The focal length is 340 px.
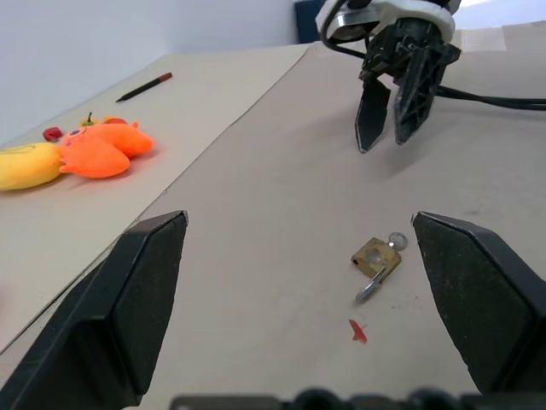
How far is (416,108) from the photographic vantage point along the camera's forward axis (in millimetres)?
257

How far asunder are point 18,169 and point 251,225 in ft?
1.03

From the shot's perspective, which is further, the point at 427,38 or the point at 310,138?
the point at 310,138

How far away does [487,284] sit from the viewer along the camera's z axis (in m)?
0.07

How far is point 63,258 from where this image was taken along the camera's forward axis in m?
0.30

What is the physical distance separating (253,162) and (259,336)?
0.20 meters

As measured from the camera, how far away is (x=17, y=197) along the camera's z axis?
41.0 cm

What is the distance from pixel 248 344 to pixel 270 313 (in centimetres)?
2.3

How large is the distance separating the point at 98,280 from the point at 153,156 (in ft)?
1.25

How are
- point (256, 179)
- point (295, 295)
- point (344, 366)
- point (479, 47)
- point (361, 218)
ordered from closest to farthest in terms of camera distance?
point (344, 366) → point (295, 295) → point (361, 218) → point (256, 179) → point (479, 47)

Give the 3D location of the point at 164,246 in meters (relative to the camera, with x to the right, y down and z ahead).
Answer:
(-0.027, 0.010, 0.083)

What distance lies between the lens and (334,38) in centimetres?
29.2

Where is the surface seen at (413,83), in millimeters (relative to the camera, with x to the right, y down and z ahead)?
(106, -91, 250)

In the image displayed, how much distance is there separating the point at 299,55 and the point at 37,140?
1.636 ft

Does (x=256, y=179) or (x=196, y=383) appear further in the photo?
(x=256, y=179)

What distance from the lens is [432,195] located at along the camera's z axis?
0.847ft

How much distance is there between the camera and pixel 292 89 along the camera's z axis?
0.51 meters

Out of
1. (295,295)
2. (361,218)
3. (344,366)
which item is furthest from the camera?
(361,218)

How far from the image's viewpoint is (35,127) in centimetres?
59.0

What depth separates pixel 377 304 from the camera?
0.644 ft

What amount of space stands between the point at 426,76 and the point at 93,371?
0.28 meters

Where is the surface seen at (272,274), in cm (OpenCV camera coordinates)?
(0.0, 4.8, 23.0)

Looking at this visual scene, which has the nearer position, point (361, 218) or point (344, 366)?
point (344, 366)
